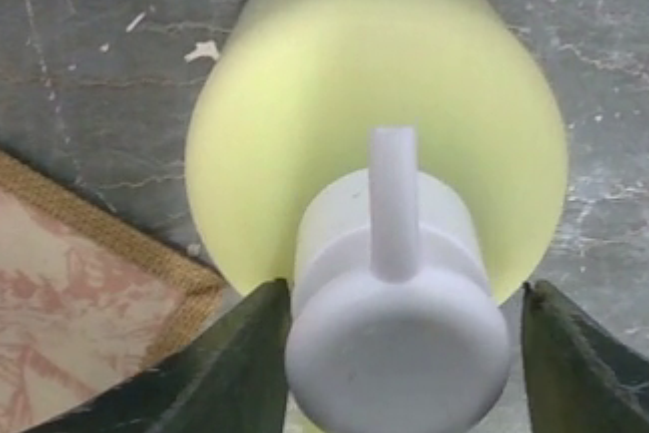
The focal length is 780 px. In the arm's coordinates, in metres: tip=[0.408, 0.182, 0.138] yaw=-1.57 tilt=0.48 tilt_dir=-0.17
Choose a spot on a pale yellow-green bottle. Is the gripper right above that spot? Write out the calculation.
Pale yellow-green bottle: pixel (363, 35)
Going straight down, the gripper lands at: (404, 307)
Offset right in the picture ≈ -0.006 m
Offset up in the picture ≈ 0.048 m
Picture right, in the arm's axes = (cos(yaw), sin(yaw)) = (cos(-1.57), sin(-1.57)) = (0.001, -1.000)
Picture up, in the arm's axes = (-sin(yaw), cos(yaw)) = (1.000, 0.001)
Move = offset right · picture right + offset up · picture up = -0.006 · (0.001, -1.000) + 0.048 · (1.000, 0.001) = (0.048, 0.006) m
Target = tip + move = (0.408, 0.182) + (0.048, 0.006) = (0.456, 0.188) m
Length of the move = √(0.048² + 0.006²) = 0.048 m
Lined up (within 0.02 m)? 0.048 ≥ 0.02, so no
